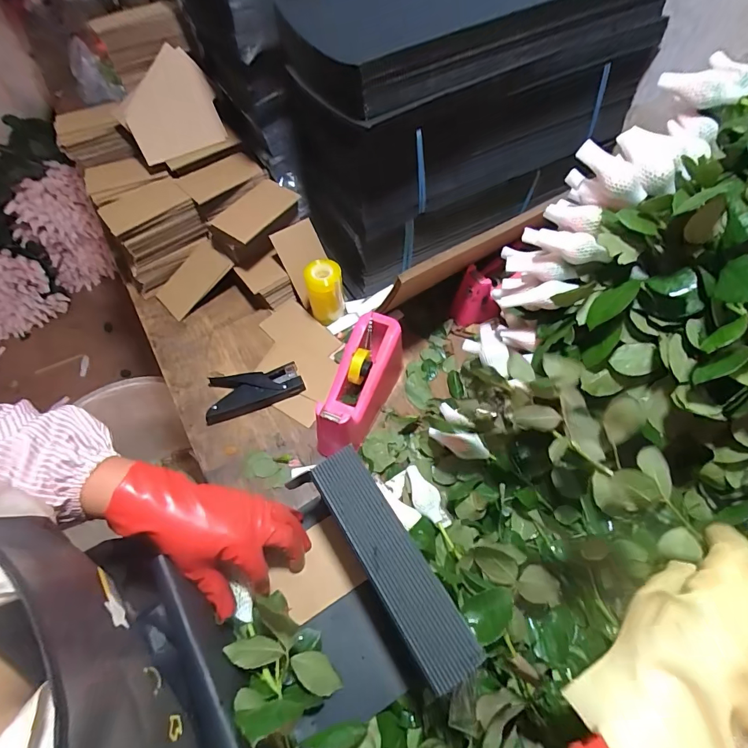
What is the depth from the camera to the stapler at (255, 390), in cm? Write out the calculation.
Edge pixels: (205, 415), (306, 387)
Physical size across the line of sight ≈ 16.5 cm
Apparent size = √((306 − 205)² + (415 − 387)²) = 105 px
Focal length ≈ 400 px
Distance = focal length × physical size ÷ apparent size = 400 × 16.5 ÷ 105 = 62.9 cm
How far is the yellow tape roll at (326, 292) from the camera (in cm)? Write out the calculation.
Edge pixels: (319, 259), (332, 323)
Physical size across the line of sight ≈ 11.2 cm
Apparent size = √((332 − 319)² + (323 − 259)²) = 65 px
Distance = focal length × physical size ÷ apparent size = 400 × 11.2 ÷ 65 = 68.9 cm
